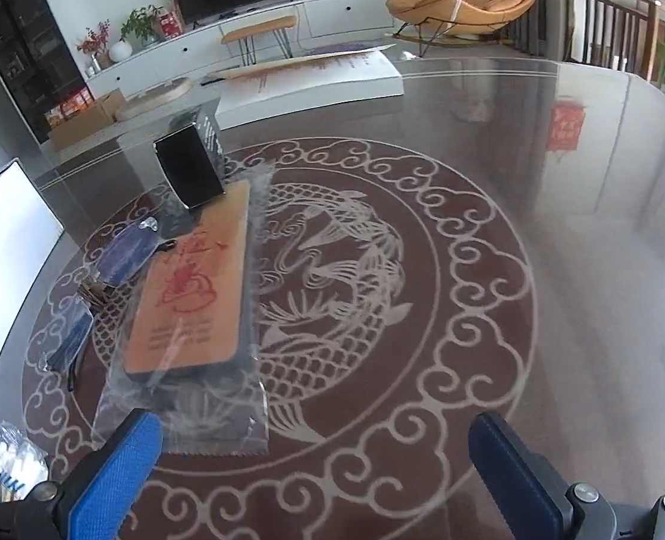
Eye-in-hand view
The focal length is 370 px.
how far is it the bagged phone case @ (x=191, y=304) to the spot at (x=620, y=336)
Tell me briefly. Roughly 24.1 centimetres.
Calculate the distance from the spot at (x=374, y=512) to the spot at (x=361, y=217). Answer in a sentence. It's about 17.4 centimetres.
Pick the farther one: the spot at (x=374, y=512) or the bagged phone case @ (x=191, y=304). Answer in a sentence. It would be the bagged phone case @ (x=191, y=304).
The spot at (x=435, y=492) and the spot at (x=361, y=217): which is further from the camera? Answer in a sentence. The spot at (x=361, y=217) is further away.
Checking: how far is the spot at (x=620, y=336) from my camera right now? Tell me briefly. Somewhere near 15.1 centimetres.
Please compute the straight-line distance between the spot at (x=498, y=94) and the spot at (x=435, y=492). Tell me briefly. Looks like 39.3 centimetres.
